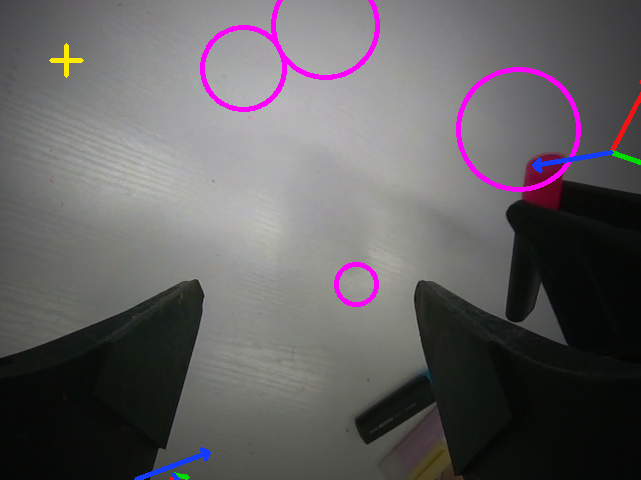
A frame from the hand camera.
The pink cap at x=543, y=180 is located 12.9 cm from the end effector's fingertips.
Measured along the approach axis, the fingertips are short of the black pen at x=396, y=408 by 1.8 cm.
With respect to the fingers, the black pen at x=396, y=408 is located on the right.
